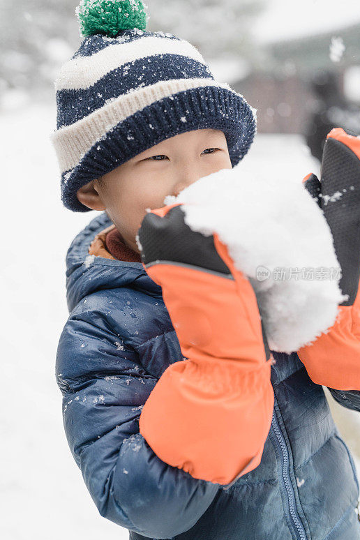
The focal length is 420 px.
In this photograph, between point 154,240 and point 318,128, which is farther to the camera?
point 318,128

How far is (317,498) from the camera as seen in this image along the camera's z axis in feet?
3.30

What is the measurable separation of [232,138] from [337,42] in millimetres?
5538

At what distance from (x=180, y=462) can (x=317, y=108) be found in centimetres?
712

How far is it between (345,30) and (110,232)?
17.6 feet

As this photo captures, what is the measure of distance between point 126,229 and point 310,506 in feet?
2.67

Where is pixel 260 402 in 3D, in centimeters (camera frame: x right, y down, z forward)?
(14, 23, 74)

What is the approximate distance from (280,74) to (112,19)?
690 centimetres

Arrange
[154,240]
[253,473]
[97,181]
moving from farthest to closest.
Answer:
1. [97,181]
2. [253,473]
3. [154,240]

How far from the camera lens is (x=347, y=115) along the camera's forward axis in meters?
5.81

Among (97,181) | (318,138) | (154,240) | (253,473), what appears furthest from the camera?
(318,138)

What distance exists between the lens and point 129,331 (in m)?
0.97

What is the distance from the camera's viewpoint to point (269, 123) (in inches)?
307

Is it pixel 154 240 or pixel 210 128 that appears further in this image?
pixel 210 128

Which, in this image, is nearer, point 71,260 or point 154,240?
point 154,240

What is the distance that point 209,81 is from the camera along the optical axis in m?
1.02

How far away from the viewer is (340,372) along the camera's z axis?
2.83 feet

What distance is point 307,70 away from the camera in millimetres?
6713

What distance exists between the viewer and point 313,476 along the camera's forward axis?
1013mm

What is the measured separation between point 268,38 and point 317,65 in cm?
88

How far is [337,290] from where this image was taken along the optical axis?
0.71 metres

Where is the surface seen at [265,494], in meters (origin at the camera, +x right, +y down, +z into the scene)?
(0.19, 0.51, 0.95)

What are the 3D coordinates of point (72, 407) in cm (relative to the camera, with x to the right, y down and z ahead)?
(-23, 29, 88)
